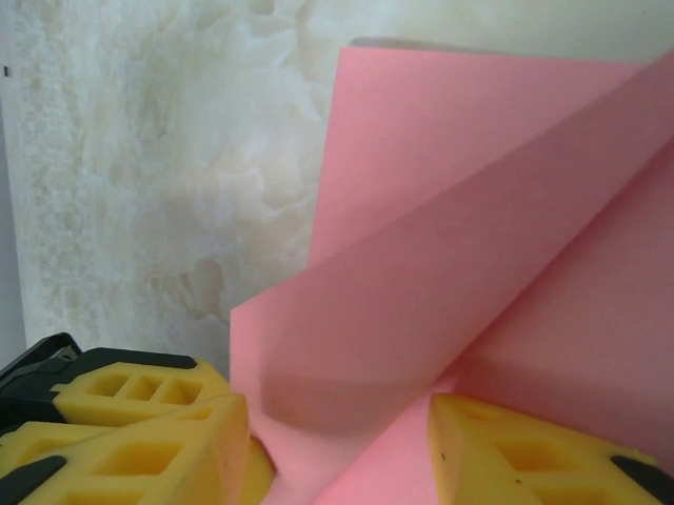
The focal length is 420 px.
Please report the distance between the lens and the point at (489,388). 8.7 cm.
Estimate the distance that separates the point at (656,458) and the point at (370,40). 10.3 cm.
Estimate the real-world distance between the point at (489,388) and the point at (632,82). 6.2 cm.
Let me check the distance from the point at (481,247) to the point at (186,407). 6.6 cm.
Of the point at (370,40) and the point at (632,82), which is a longer way from the camera? The point at (370,40).
Find the distance between the point at (656,458) and the camera. 6.8 cm.
Along the viewing direction, how far away is the point at (529,315)? 8.0 cm.
